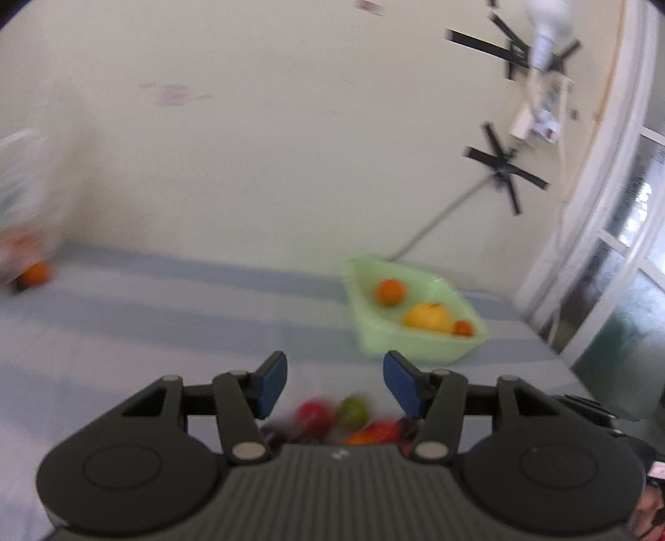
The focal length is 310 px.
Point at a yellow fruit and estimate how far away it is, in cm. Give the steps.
Position in the image: (428, 316)
Edge pixels: (404, 313), (455, 321)
Size in pixels = sqrt((455 - 404)^2 + (321 - 313)^2) = 52 px
True size: about 6.3 cm
Depth = focal length * true size / size in pixels = 310 * 6.3 / 52 = 37.6 cm
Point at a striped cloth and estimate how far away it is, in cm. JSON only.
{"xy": [166, 316], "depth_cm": 28.5}
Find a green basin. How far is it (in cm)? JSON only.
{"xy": [415, 348], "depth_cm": 33.6}
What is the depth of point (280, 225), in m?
0.423
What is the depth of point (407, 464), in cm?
5.5
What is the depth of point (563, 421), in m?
0.060
